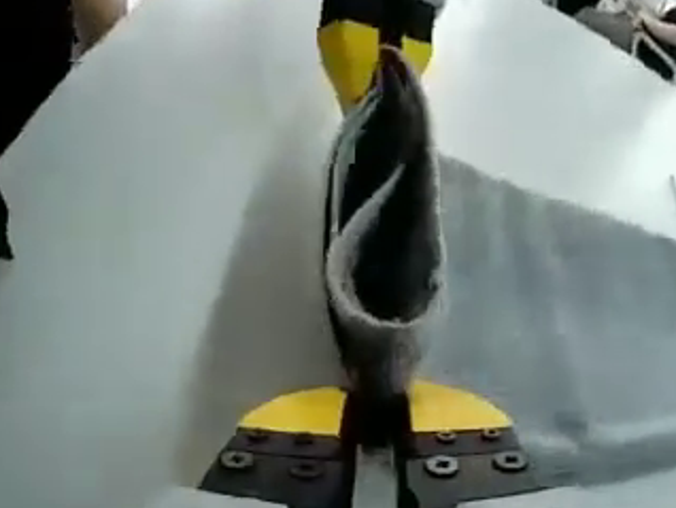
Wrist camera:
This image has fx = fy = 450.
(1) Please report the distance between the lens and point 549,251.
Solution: Relative to the camera, point 549,251 sits at a depth of 24.6 cm.
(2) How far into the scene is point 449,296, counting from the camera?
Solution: From the viewpoint of this photo, point 449,296 is 20.4 cm away.
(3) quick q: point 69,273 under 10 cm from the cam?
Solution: no
